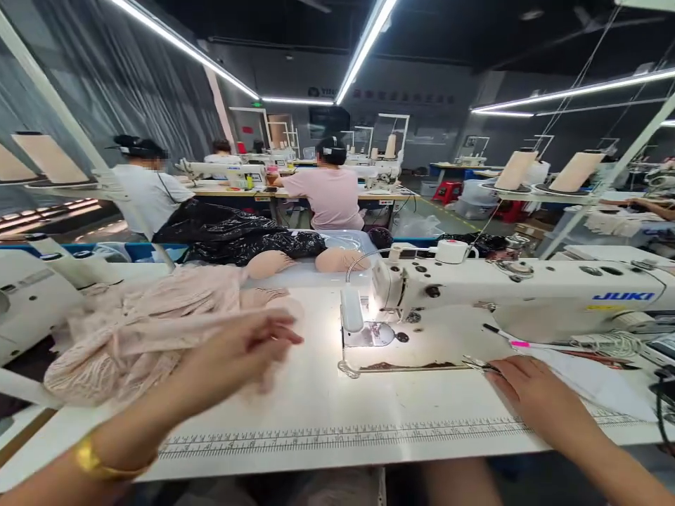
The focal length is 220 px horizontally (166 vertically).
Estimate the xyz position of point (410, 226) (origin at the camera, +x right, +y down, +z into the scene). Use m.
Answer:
(0.573, -0.280, 1.679)

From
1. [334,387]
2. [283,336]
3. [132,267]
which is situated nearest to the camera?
[283,336]

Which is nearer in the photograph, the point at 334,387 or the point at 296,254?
the point at 334,387

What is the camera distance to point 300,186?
48.77 inches

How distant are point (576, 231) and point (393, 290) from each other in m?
2.589

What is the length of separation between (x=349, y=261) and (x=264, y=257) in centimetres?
22.0

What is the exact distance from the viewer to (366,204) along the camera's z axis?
1.693 metres

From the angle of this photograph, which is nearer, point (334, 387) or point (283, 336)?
point (283, 336)

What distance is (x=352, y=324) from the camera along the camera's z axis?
0.283 meters

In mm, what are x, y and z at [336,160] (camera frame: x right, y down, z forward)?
(-4, -659, 1175)

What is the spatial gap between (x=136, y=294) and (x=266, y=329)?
1.239ft

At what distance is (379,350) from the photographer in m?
0.393

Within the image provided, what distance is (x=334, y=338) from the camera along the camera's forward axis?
16.21 inches

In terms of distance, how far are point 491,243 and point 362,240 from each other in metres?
0.392

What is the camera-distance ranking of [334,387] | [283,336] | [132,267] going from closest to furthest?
[283,336]
[334,387]
[132,267]

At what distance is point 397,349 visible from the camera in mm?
396

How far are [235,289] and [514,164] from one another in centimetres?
70.6

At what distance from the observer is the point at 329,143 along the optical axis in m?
1.130

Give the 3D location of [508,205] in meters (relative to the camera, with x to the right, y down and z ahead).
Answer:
(2.345, -0.866, 2.869)

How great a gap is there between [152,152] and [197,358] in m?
1.501

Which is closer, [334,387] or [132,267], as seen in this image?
[334,387]

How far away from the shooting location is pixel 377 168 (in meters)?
1.485

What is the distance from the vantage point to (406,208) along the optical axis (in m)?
1.777
